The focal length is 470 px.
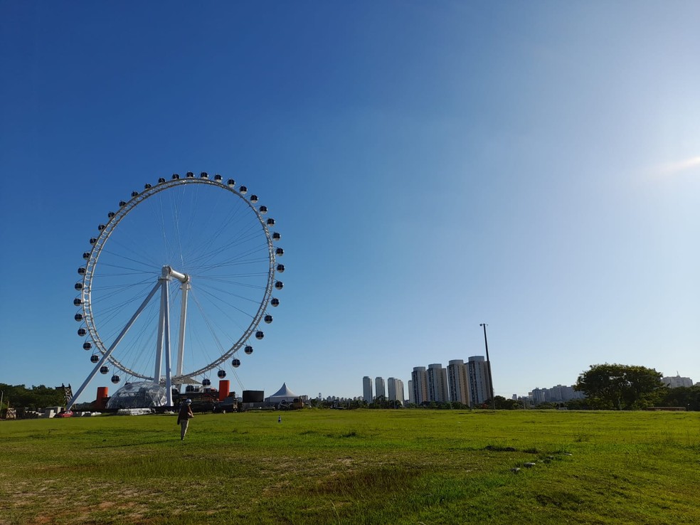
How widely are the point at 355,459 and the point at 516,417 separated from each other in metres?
28.2

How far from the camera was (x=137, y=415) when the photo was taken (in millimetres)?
65250

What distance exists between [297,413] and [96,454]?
4443 centimetres

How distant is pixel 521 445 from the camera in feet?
49.6

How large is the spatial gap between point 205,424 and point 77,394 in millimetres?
53065

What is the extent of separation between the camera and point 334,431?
23891 millimetres

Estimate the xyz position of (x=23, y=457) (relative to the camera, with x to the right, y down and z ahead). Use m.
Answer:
(-11.95, 7.14, 17.05)

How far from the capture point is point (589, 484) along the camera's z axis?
9.27 m

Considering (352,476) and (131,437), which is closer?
(352,476)

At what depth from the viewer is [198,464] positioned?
13.4 meters

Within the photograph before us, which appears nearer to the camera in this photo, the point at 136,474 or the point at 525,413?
the point at 136,474

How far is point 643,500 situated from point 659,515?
2.84ft

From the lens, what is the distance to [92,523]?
797 centimetres

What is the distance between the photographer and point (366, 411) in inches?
2594

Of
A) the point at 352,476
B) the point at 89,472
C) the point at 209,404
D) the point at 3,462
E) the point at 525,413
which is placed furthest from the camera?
the point at 209,404

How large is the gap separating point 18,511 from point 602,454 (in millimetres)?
14074

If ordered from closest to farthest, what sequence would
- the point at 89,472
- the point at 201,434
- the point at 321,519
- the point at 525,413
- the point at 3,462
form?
the point at 321,519, the point at 89,472, the point at 3,462, the point at 201,434, the point at 525,413

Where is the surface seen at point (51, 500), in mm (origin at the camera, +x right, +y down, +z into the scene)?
(-6223, 4962, 9727)

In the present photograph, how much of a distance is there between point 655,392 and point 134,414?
82871mm

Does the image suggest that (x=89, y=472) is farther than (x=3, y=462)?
No

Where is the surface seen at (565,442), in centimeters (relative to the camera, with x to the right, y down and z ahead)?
(759, 634, 1645)

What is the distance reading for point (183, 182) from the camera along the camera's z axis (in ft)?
221

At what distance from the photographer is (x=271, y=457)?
47.4 ft
